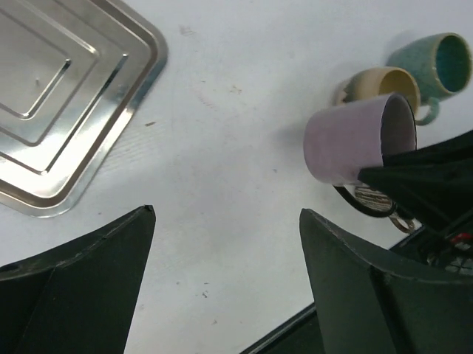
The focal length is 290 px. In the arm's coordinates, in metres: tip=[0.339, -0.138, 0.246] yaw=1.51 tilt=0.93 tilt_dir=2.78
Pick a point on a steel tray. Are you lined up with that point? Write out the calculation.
Steel tray: at (59, 96)
Where the gripper would land if lowered vertically: (165, 190)
Error right in the image ≈ -0.119 m
Error up in the image ≈ 0.106 m
Image right, in the arm's axes = (cos(yaw), sin(yaw)) = (cos(1.51), sin(1.51)) = (0.061, 0.998)
Image up, in the arm's axes = (-sin(yaw), cos(yaw)) = (-0.998, 0.061)
Move = error right * image right + error up * image up = -0.119 * (0.061, 0.998) + 0.106 * (-0.998, 0.061) = (-0.113, -0.112) m
Goal = tip + move = (0.339, -0.138) + (-0.113, -0.112) = (0.226, -0.250) m
Length of the move = sqrt((-0.113)^2 + (-0.112)^2) = 0.159 m
Lined up (within 0.02 m)? 0.159 >= 0.02, so no
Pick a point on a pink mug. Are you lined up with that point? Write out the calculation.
Pink mug: at (347, 141)
Where the gripper would land if lowered vertically: (165, 190)
Error right in the image ≈ 0.146 m
Error up in the image ≈ 0.051 m
Image right, in the arm's axes = (cos(yaw), sin(yaw)) = (cos(1.51), sin(1.51)) = (0.061, 0.998)
Image up, in the arm's axes = (-sin(yaw), cos(yaw)) = (-0.998, 0.061)
Move = error right * image right + error up * image up = 0.146 * (0.061, 0.998) + 0.051 * (-0.998, 0.061) = (-0.042, 0.149) m
Goal = tip + move = (0.339, -0.138) + (-0.042, 0.149) = (0.297, 0.011) m
Length of the move = sqrt((-0.042)^2 + 0.149^2) = 0.155 m
Lined up (within 0.02 m)? 0.155 >= 0.02, so no
